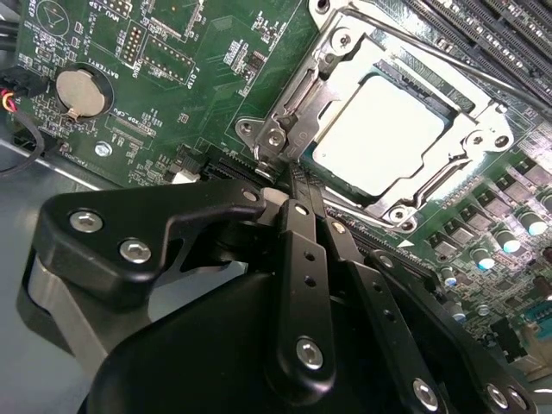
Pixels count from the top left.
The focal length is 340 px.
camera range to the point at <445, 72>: 13.0cm
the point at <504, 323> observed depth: 20.6cm
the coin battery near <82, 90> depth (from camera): 14.0cm
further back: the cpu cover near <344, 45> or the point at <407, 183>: The point at <407, 183>
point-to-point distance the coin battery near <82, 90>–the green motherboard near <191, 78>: 4.5cm
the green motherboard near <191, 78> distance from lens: 14.0cm
